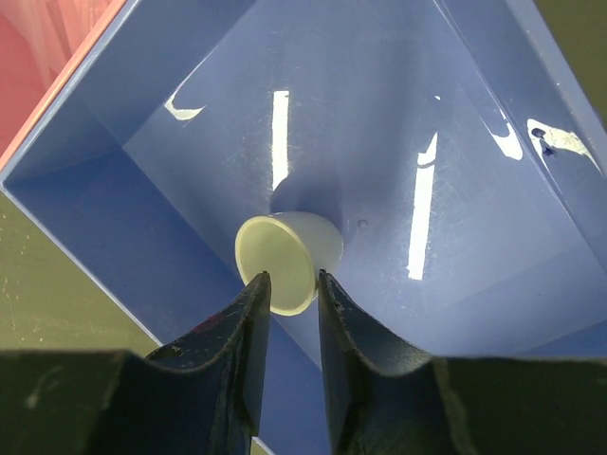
For someone standing in front of the camera and facing it, is the blue bin at x=434, y=127 to their left or right? Answer: Left
If the photo were flipped vertically, which side would the blue bin at x=434, y=127 be on, right or left? Answer: Right
